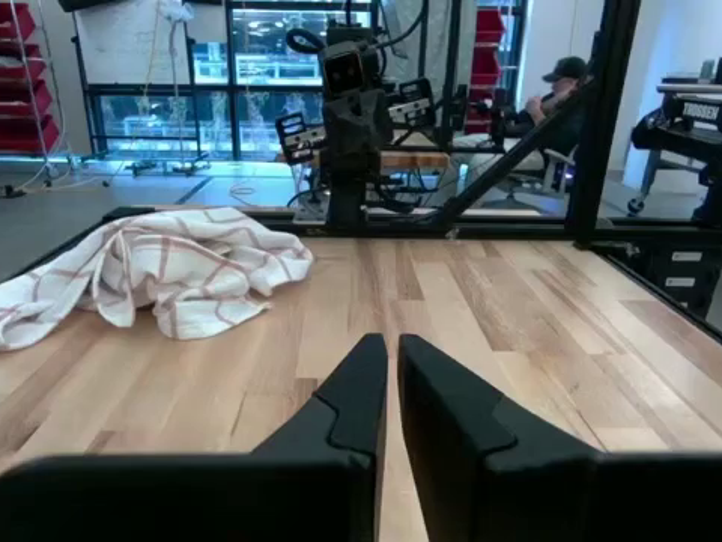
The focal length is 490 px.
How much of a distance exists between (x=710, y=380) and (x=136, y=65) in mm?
4567

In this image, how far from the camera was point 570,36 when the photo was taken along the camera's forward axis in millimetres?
3670

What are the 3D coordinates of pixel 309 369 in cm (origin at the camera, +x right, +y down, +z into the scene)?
(-4.6, 8.7, 43.1)

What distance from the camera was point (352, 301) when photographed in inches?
22.32

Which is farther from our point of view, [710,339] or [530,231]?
[530,231]

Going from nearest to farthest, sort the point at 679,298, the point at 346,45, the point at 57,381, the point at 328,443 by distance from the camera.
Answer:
the point at 328,443, the point at 57,381, the point at 346,45, the point at 679,298

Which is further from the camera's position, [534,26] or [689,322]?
[534,26]

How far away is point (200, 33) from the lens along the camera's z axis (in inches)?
155.85

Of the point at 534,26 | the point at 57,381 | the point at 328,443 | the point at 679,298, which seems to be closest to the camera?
the point at 328,443

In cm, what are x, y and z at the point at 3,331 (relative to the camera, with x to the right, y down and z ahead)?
(-33.9, 5.8, 45.0)

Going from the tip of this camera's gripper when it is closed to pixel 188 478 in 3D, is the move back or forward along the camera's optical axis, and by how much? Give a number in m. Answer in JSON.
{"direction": "back", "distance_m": 0.075}

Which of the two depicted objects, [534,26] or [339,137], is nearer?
[339,137]

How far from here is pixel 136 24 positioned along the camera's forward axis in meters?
3.901

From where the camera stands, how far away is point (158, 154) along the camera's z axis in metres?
4.267

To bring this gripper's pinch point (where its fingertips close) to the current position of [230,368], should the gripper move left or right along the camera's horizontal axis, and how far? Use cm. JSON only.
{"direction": "left", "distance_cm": 12.4}

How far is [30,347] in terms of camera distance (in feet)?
1.482

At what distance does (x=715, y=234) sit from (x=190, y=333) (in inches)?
30.45

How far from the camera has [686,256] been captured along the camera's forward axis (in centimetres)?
76.7

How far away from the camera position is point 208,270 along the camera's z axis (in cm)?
51.1

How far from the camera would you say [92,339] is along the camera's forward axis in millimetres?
470

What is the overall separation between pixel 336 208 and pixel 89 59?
13.891 feet

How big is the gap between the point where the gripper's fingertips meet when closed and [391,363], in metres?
0.319

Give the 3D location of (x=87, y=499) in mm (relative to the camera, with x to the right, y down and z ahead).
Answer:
(-20, 17, 35)

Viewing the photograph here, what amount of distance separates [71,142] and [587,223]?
15.184ft

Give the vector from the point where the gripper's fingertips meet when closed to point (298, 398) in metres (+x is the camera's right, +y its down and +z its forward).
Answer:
(-0.058, 0.082, 0.281)

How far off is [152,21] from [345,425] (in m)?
4.658

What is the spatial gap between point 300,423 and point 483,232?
0.769m
